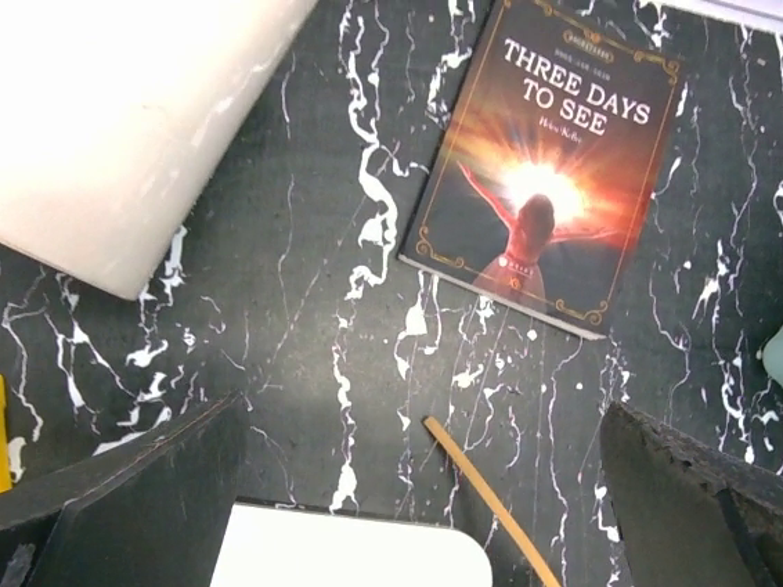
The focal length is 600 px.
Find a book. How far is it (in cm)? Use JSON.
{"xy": [545, 159], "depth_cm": 39.6}
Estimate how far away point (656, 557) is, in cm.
11.3
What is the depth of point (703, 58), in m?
0.450
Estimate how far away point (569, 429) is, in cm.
40.2
